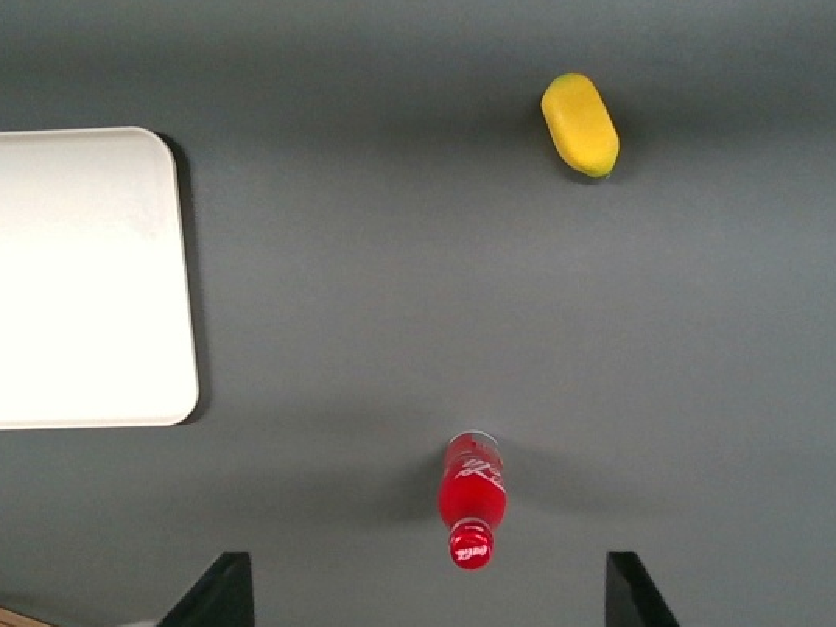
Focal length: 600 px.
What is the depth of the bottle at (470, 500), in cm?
43.9
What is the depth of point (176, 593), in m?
0.59
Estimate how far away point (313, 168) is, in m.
0.53
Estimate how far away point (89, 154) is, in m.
0.53
